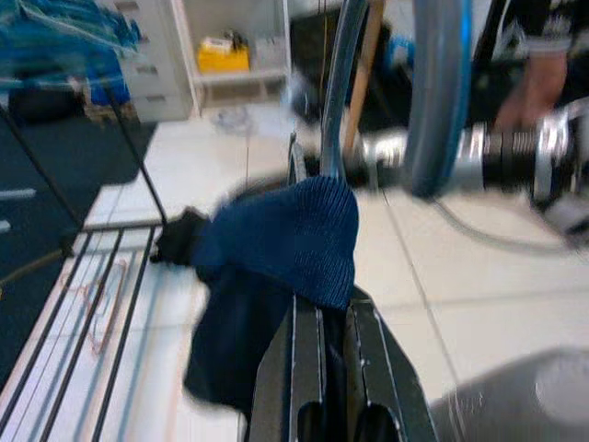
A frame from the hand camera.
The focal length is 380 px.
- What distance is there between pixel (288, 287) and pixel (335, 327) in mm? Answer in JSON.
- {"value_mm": 15}
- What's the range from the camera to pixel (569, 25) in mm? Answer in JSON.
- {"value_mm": 1000}
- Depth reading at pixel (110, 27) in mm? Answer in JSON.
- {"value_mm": 743}
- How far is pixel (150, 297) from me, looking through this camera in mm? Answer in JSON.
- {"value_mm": 1179}
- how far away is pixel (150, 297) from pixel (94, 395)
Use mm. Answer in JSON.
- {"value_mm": 306}
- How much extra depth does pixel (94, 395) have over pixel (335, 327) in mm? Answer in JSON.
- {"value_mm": 888}
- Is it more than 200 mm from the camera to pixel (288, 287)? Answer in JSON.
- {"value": false}
